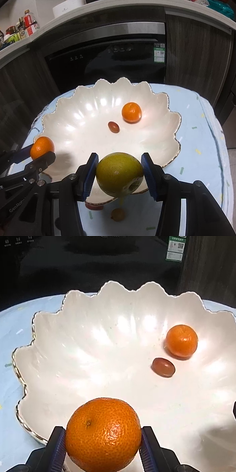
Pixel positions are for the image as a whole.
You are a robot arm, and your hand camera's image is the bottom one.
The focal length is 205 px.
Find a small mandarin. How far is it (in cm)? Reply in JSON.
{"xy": [181, 341], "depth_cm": 24.2}
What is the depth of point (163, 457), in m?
0.083
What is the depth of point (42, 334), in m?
0.213
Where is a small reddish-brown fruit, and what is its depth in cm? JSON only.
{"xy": [162, 367], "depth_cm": 23.6}
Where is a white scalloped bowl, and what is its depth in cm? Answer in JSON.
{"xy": [91, 365], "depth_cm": 25.0}
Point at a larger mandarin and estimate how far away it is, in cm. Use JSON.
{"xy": [102, 436], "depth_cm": 9.8}
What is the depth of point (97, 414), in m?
0.107
